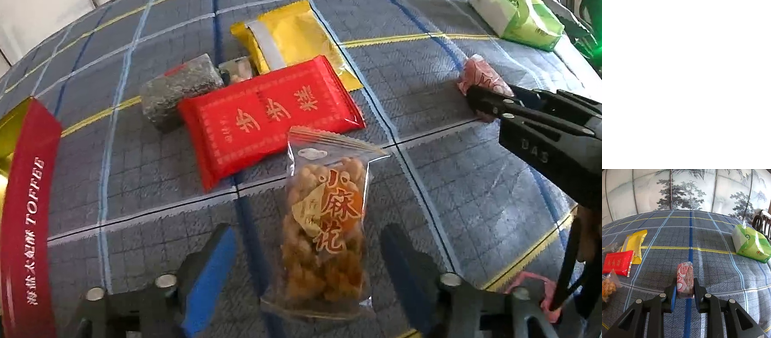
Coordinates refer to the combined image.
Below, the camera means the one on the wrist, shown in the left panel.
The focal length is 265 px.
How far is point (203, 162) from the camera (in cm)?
14.9
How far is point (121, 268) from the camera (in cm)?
12.1
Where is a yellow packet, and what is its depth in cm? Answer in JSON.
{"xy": [294, 38], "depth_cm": 18.7}
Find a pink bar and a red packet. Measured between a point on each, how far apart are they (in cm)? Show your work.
Pink bar: pixel (478, 72), depth: about 16.7 cm
Red packet: pixel (269, 120), depth: about 15.4 cm
Gap across the image: about 16.1 cm
Depth gap = 16.7 - 15.4 = 1.3 cm
Straight-line distance = sqrt(gap across the image^2 + depth gap^2) = sqrt(16.1^2 + 1.3^2) = 16.2 cm
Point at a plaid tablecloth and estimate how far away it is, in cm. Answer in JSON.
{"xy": [462, 175], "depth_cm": 15.4}
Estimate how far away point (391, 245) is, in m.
0.09
